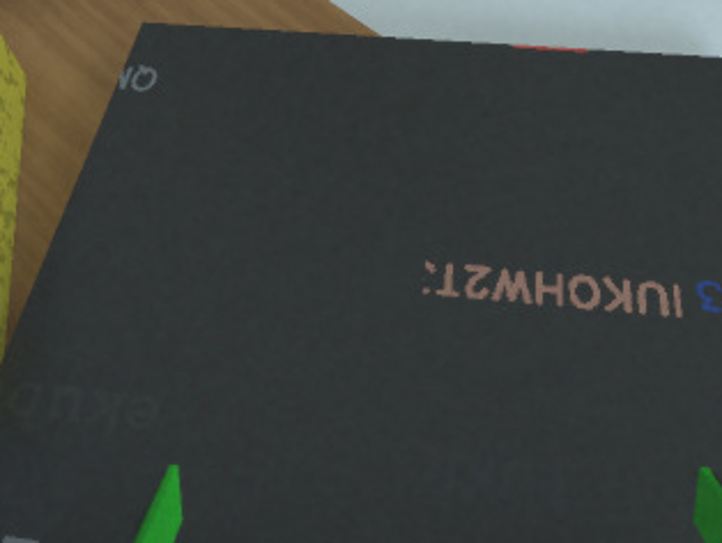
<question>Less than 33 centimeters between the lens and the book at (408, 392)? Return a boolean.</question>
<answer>True</answer>
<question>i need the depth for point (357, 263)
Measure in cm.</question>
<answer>16.3 centimeters.</answer>
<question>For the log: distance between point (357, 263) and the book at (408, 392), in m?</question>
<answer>0.030 meters.</answer>
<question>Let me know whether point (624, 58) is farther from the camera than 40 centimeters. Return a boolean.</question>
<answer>False</answer>
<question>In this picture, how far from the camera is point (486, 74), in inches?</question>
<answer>7.3 inches.</answer>
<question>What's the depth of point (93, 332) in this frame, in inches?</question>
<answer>6.2 inches.</answer>
